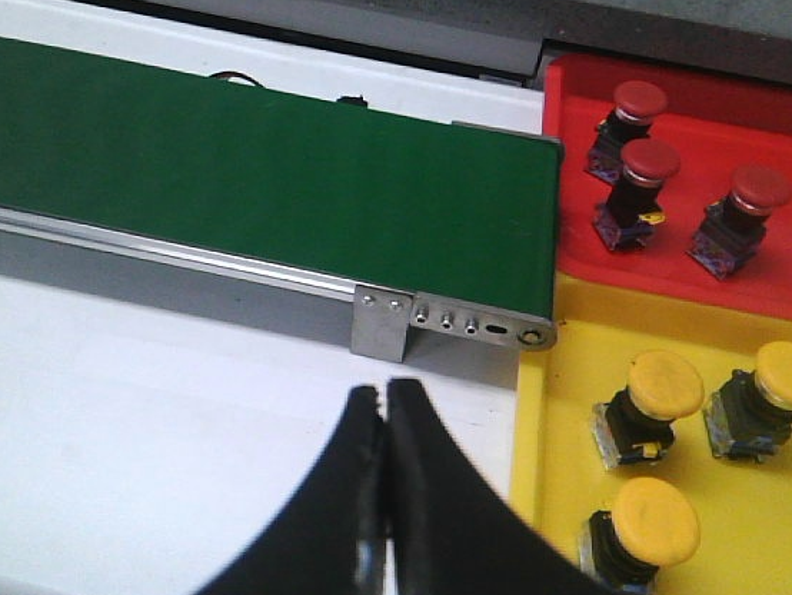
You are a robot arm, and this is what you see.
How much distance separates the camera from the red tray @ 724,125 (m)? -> The depth is 0.611 m.
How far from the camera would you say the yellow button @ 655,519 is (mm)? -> Estimated at 308 mm.
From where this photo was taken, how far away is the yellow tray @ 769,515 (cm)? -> About 39.1 cm.
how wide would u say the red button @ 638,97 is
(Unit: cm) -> 3.7 cm
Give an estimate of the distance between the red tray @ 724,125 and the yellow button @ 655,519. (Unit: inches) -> Close to 16.4 in.
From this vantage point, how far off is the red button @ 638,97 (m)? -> About 0.504 m from the camera.
